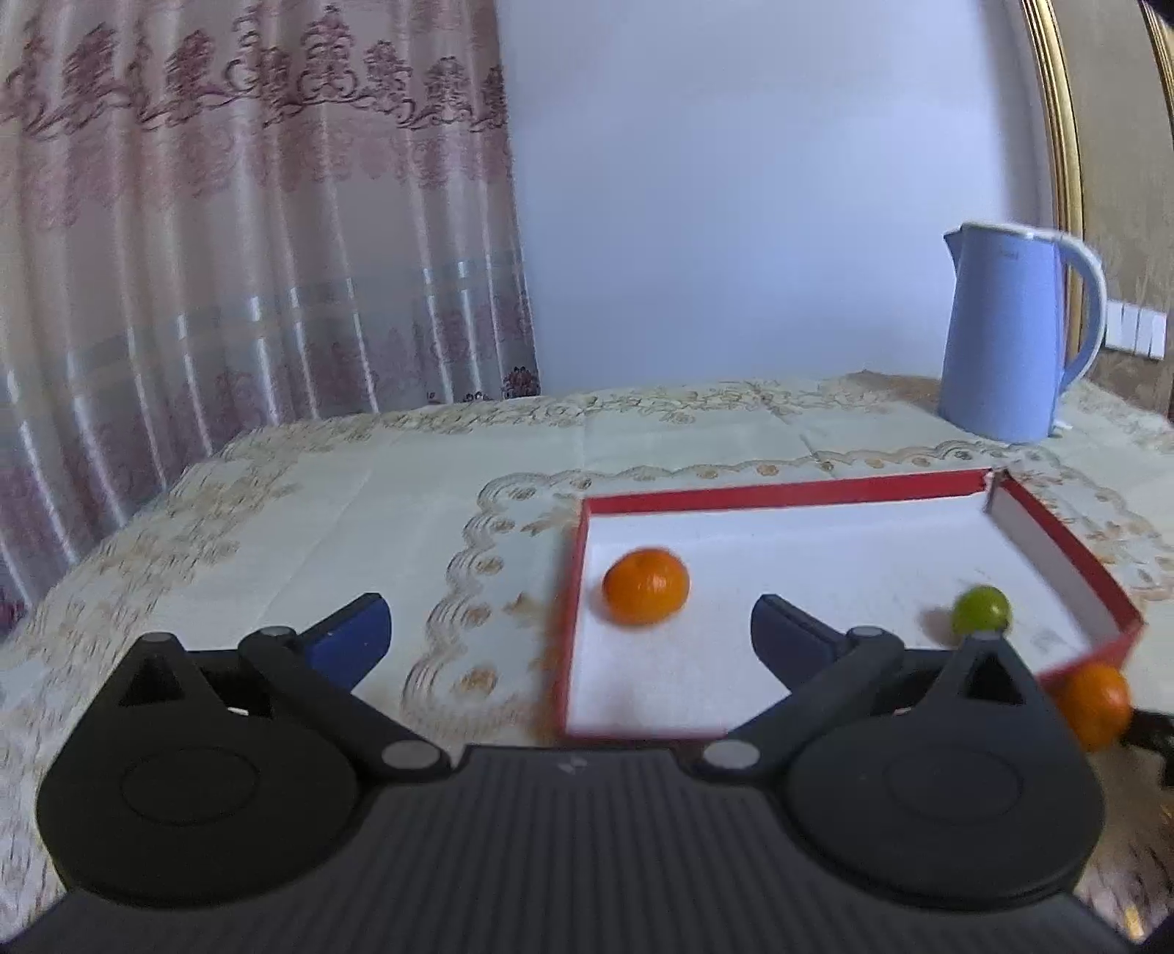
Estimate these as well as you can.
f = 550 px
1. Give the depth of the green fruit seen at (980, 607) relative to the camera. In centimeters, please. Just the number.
21.0
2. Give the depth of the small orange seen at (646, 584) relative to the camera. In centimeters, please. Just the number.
26.6
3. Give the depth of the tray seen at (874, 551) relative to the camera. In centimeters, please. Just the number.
30.8
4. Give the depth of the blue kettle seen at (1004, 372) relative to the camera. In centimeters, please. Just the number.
42.9
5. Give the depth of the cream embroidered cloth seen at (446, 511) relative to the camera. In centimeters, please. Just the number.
41.9
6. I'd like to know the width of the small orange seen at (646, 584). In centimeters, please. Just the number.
4.3
